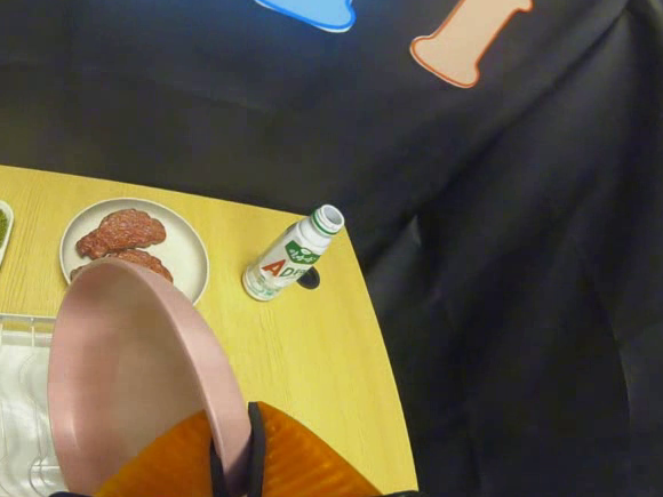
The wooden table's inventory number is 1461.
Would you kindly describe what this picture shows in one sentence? An orange gripper holds a pink dish above a light wooden table with a plate of meat-like pieces and a white bottle, in front of a black cloth backdrop.
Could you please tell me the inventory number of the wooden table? It is 1461.
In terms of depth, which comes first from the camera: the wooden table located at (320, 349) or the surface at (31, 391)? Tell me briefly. Closer: the surface at (31, 391)
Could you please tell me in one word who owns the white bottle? Unknown
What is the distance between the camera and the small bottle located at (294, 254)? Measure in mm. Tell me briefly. It's 464 mm away.
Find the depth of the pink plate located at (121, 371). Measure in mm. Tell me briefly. Around 187 mm.
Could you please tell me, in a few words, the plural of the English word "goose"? The plural is "geese".
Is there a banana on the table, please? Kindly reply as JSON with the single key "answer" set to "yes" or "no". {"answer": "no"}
